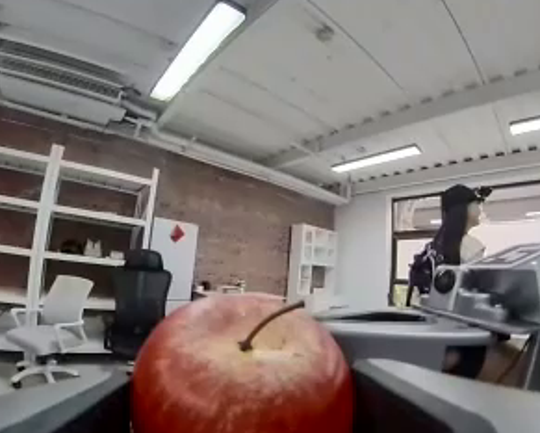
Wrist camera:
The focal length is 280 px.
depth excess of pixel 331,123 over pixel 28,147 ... 0.94 m
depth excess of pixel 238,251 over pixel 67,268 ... 1.49 m
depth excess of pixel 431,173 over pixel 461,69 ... 1.98 m
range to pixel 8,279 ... 1.81 m
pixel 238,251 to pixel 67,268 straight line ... 2.10 m
